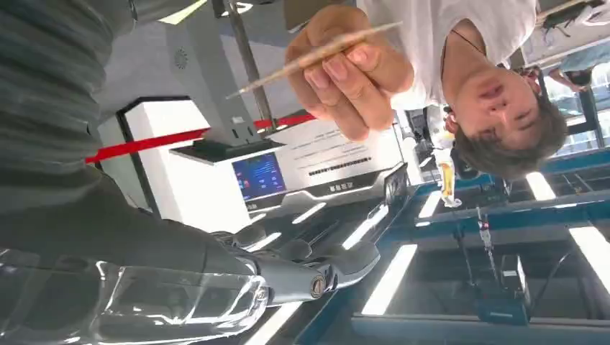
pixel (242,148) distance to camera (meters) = 1.72
